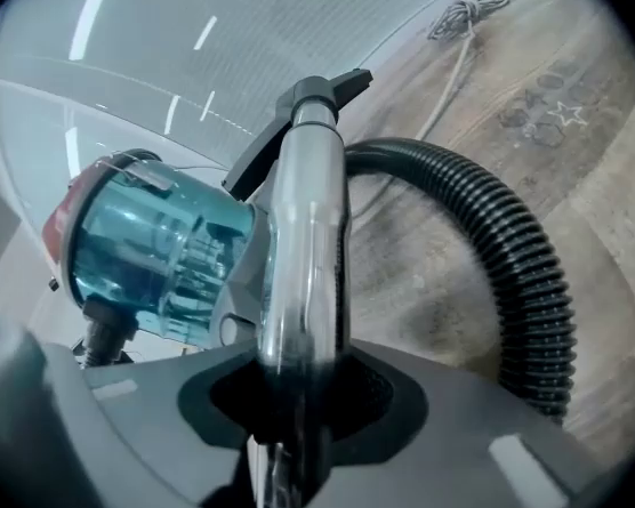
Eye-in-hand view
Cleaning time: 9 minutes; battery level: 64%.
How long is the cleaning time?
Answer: The cleaning time is 9 minutes.
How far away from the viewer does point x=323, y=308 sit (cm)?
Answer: 7.3
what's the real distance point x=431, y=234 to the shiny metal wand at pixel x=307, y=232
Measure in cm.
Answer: 11.0
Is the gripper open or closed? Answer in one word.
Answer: Closed
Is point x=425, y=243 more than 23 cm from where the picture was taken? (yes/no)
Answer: No
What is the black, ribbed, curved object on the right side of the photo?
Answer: It is a flexible vacuum cleaner hose.
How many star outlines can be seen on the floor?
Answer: One star outline.
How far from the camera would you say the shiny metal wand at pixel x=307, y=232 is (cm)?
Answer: 8.1
